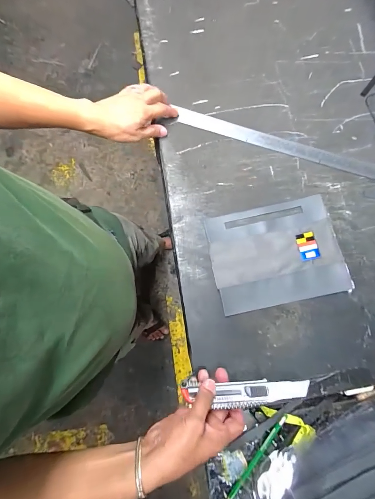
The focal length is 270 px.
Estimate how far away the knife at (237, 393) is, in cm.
37.8
